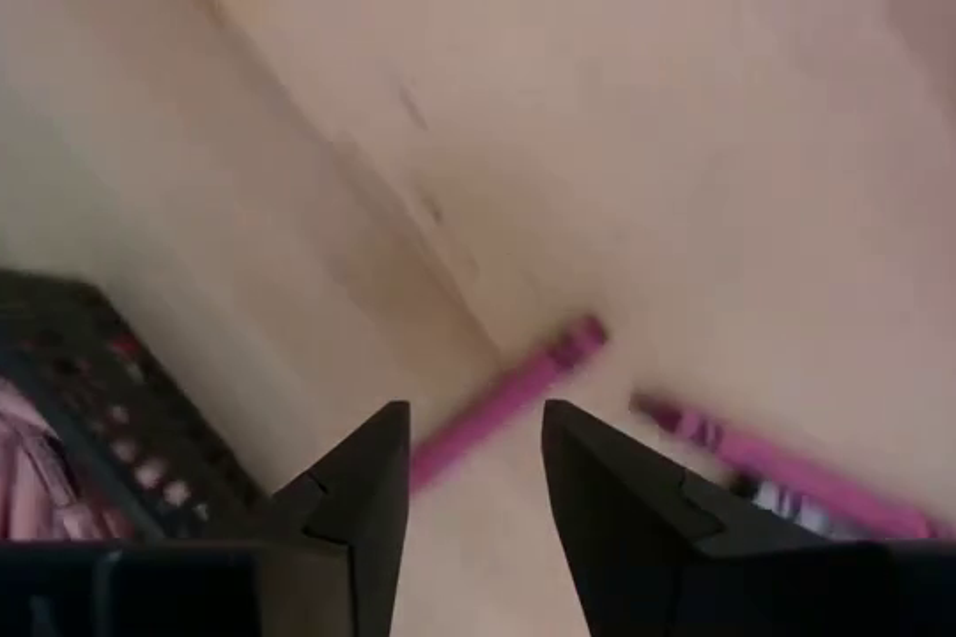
The straight-line distance between the gripper tips and the pink crayon @ [521, 388] is 1.3 inches.
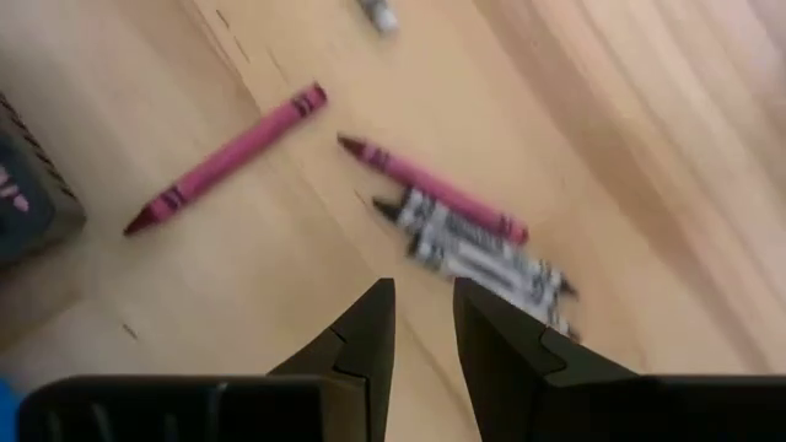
The straight-line distance between the gripper tips and the pinkish-red crayon @ [254, 140] is 3.7 inches.
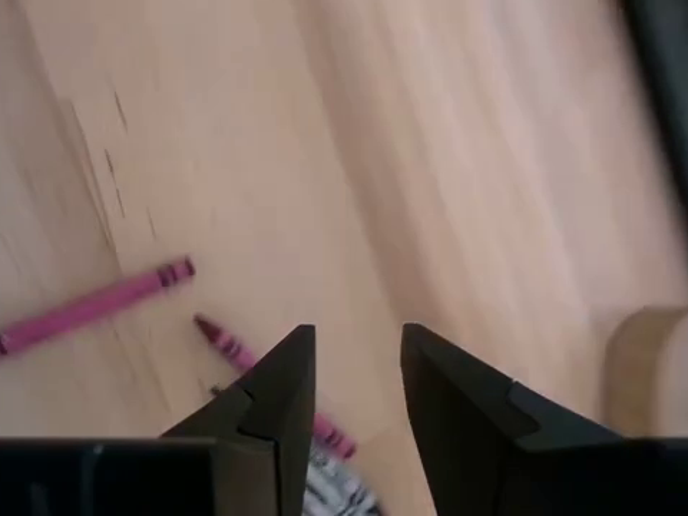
The straight-line distance between the gripper tips and the crayon @ [25, 334] is 4.9 inches.
